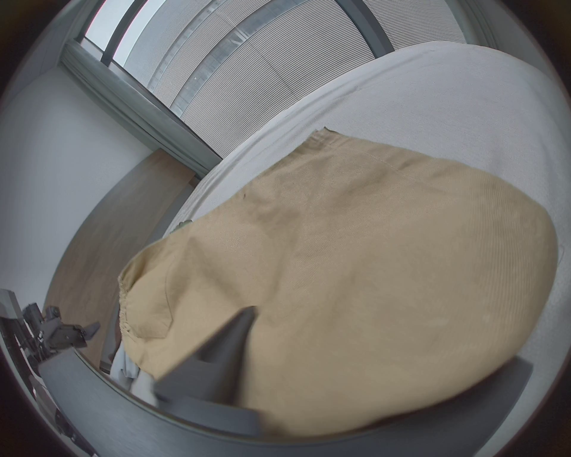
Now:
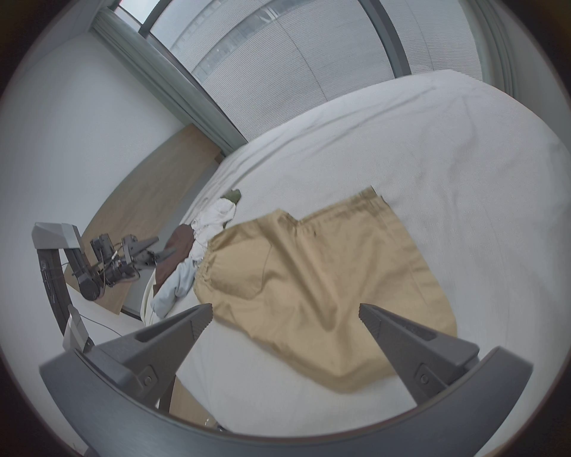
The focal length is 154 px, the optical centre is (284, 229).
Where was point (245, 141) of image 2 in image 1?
[221, 160]
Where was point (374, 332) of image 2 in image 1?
on the gripper
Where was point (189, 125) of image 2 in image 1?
[157, 150]
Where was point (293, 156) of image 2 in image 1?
[259, 155]
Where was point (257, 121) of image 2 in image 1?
[229, 135]
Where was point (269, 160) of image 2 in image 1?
[231, 171]
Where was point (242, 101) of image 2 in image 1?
[210, 114]
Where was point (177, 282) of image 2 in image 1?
[122, 362]
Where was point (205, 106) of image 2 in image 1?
[170, 126]
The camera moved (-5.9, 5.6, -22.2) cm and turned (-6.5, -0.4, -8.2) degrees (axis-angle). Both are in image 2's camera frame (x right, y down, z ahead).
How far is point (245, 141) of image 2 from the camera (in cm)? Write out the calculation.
Same point in image 1: (221, 160)
Lens distortion: too large to triangulate
Depth by eye ≈ 123.4 cm
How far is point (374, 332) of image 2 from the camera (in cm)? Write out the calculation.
Same point in image 1: it moves with the camera, so can't triangulate
Depth by eye ≈ 7.1 cm
